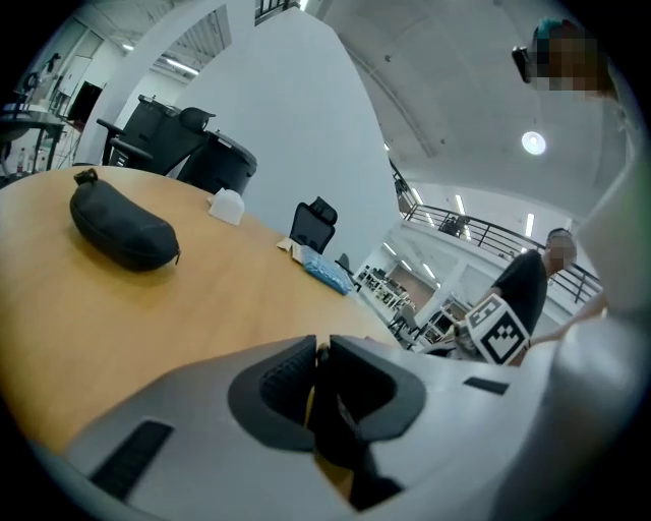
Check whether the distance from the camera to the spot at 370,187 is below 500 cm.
Yes.

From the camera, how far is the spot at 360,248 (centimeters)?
That's 276.4 cm.

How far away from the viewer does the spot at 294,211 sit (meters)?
Estimated at 2.059 m.

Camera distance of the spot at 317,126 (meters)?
1.641 m or so.

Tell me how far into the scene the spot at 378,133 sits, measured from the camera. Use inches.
Somewhere near 76.0 in.

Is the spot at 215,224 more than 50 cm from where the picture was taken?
No.

